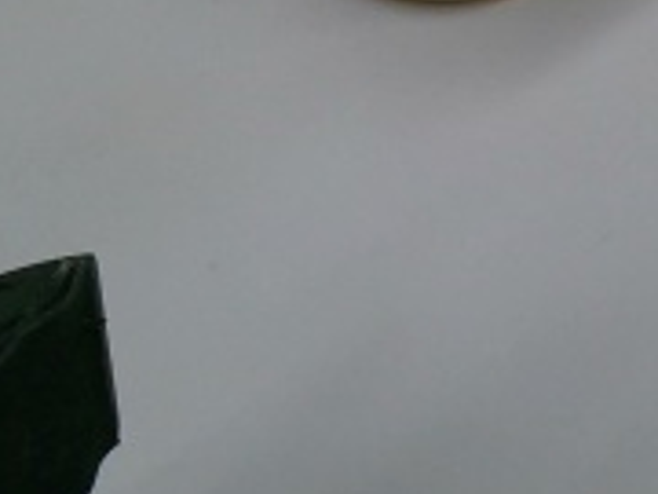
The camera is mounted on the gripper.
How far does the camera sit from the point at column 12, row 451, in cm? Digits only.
7.8

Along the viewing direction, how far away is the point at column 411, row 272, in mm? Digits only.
218

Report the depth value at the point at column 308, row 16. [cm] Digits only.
30.5

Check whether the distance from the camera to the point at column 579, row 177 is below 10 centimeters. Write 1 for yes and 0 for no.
0

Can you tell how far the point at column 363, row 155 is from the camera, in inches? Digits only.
9.9

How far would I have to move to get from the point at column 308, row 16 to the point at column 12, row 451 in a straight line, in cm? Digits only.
25.2

